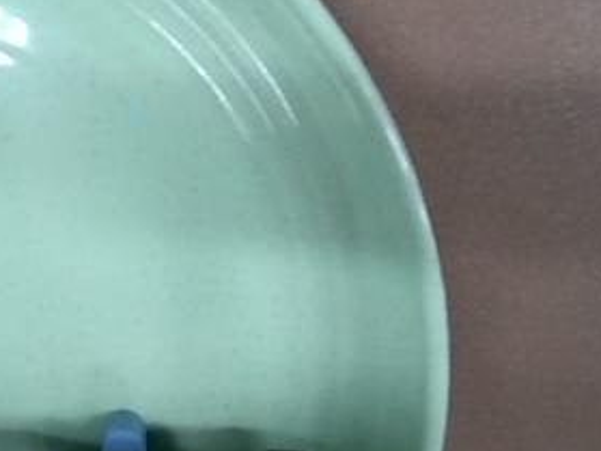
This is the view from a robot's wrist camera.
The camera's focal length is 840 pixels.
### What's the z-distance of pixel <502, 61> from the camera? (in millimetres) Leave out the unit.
157

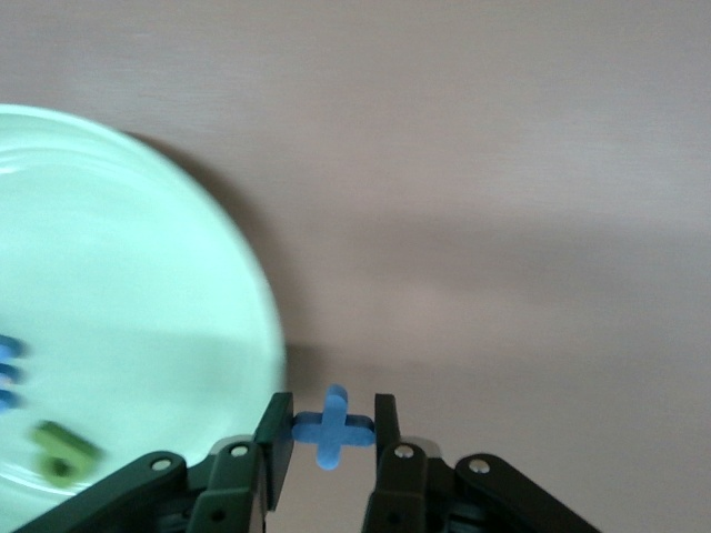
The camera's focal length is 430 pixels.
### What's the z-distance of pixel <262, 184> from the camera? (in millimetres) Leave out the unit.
189

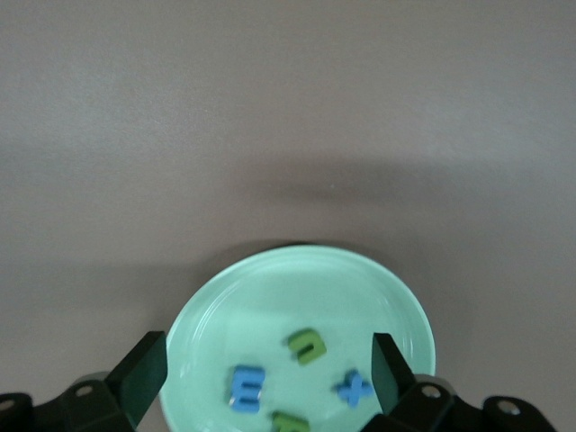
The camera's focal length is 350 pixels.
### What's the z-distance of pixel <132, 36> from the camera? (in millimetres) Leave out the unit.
222

